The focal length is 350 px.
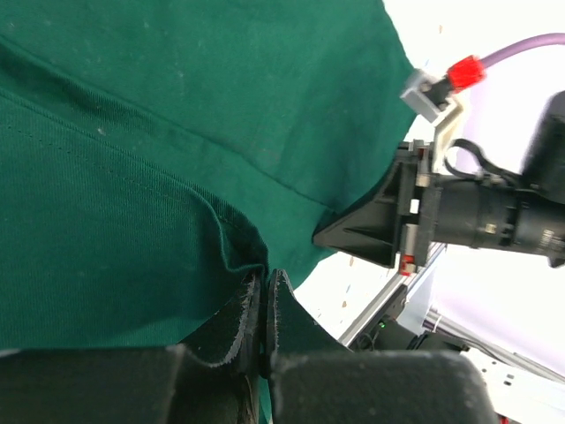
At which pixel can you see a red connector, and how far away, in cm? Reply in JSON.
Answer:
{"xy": [464, 71], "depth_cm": 21.5}

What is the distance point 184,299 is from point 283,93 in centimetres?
14.8

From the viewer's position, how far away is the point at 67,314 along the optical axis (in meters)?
0.168

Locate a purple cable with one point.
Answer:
(520, 49)

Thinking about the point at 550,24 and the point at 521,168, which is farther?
the point at 550,24

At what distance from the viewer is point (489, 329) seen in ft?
2.592

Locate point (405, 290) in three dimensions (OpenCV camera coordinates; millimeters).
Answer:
(215, 138, 628)

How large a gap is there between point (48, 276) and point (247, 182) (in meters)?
0.126

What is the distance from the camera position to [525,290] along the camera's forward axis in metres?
0.679

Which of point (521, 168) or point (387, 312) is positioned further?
point (387, 312)

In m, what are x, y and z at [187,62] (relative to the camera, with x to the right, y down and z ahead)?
(-0.052, -0.079, 0.176)

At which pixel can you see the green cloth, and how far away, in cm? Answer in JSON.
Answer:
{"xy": [177, 132], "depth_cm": 18.6}

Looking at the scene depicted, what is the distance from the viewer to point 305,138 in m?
0.271

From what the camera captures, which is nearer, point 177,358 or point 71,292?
point 177,358

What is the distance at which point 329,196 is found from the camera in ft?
1.077

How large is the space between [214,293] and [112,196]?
0.082 metres

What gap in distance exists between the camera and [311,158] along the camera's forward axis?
0.287 m

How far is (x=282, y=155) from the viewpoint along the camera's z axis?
10.13 inches

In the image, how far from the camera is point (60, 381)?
31mm

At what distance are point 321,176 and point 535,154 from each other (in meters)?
0.157
